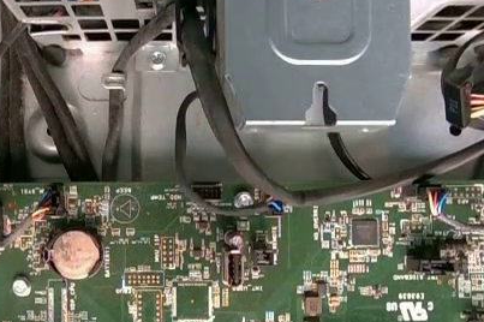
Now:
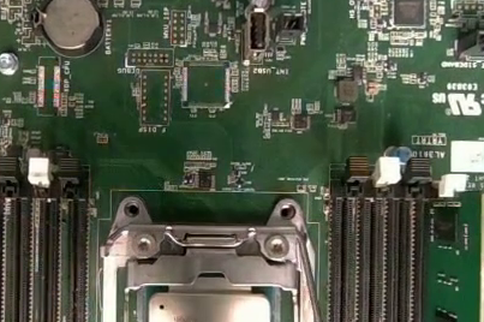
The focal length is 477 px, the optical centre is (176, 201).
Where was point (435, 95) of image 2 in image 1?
[388, 304]
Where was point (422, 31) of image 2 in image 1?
[376, 249]
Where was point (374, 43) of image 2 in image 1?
[335, 261]
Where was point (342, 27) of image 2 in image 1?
[308, 247]
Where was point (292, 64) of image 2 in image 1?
[265, 281]
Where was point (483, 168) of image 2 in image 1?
out of view
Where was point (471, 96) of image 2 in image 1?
[419, 304]
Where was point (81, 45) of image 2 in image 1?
[84, 275]
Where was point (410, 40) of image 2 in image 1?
[366, 257]
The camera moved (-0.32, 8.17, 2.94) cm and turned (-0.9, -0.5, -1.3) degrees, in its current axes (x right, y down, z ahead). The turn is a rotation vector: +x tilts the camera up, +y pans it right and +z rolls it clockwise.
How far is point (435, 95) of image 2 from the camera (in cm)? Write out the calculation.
Match in image 1: (388, 304)
Lens distortion: small
With the camera's turn undone = (388, 304) rotated by (0.9, 0.5, 1.3) degrees = (390, 301)
Shift in y = 301 - 95 = 206 px
Pixels from centre = 301 - 201 = 100 px
Depth = (focal length · move down - pixels from centre · move ahead) / shift = (477 · 8.17 - 100 · 2.94) / 206 = (3897.09 - 294) / 206 = 3603.09 / 206 = 17.5 cm
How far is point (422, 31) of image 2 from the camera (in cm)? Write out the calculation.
Match in image 1: (376, 249)
Lens distortion: small
With the camera's turn undone = (376, 249) rotated by (0.9, 0.5, 1.3) degrees = (380, 246)
Shift in y = 246 - 31 = 215 px
Pixels from centre = 246 - 201 = 45 px
Depth = (focal length · move down - pixels from centre · move ahead) / shift = (477 · 8.17 - 45 · 2.94) / 215 = (3897.09 - 132.3) / 215 = 3764.79 / 215 = 17.5 cm
